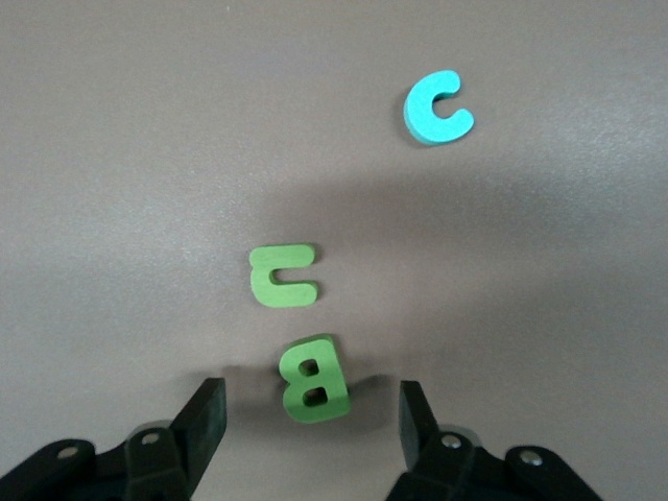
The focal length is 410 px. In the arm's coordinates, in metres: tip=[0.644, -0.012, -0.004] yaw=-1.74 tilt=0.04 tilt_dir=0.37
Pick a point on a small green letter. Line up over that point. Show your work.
Small green letter: at (316, 397)
Going straight down, the gripper lands at: (311, 407)
Gap right in the image ~ 0.002 m
Gap up in the image ~ 0.006 m
Image right, in the arm's axes = (cos(yaw), sin(yaw)) = (cos(-1.74), sin(-1.74)) = (-0.168, -0.986)
Image up, in the arm's axes = (-sin(yaw), cos(yaw)) = (0.986, -0.168)
Move = gap right * image right + gap up * image up = 0.002 * (-0.168, -0.986) + 0.006 * (0.986, -0.168) = (0.006, -0.003) m
Goal = tip + move = (0.644, -0.012) + (0.006, -0.003) = (0.650, -0.015) m
Distance to move = sqrt(0.006**2 + (-0.003)**2) = 0.007 m
Already lined up (within 0.02 m)? 0.007 < 0.02, so yes
